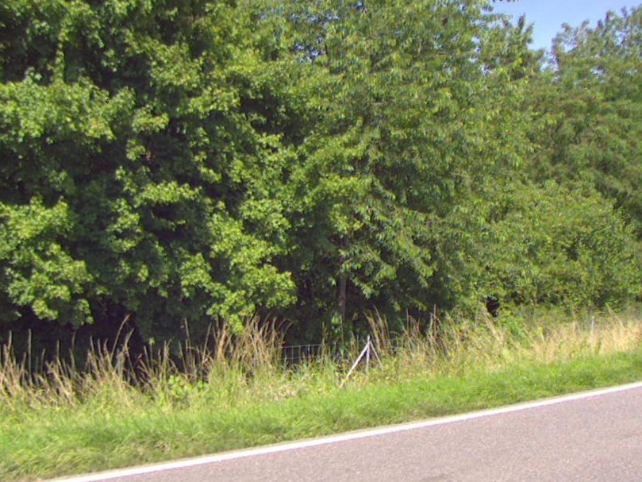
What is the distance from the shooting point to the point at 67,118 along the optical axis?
350 inches

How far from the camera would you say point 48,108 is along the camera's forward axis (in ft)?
30.4

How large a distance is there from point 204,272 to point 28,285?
97.6 inches

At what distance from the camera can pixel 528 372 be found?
40.1 ft

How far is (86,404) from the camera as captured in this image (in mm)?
8848

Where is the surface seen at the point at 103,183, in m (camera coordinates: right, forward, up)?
(-2.92, 10.29, 0.74)

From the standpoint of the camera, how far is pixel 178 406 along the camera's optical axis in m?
9.40

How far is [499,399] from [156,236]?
508 cm

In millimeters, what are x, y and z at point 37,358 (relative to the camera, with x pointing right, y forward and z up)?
(-4556, 12130, -1807)

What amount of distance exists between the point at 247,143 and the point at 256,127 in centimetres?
135

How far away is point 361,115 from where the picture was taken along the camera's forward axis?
49.3 ft

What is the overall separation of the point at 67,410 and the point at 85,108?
3.51 metres

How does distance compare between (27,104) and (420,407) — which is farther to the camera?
(27,104)

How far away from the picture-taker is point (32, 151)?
1058 centimetres

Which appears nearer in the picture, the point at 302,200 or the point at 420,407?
the point at 420,407

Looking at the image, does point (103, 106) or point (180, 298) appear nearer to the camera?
point (103, 106)

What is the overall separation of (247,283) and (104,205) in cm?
263

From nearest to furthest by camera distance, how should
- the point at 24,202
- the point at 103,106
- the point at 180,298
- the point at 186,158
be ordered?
1. the point at 103,106
2. the point at 24,202
3. the point at 186,158
4. the point at 180,298

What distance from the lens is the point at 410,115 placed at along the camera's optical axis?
16.1 metres

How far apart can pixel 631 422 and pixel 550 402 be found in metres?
1.26

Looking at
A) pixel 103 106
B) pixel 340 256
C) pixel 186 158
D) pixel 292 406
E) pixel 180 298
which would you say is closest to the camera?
pixel 292 406

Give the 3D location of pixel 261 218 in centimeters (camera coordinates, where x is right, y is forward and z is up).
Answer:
(-101, 1295, 34)

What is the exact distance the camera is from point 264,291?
12198mm
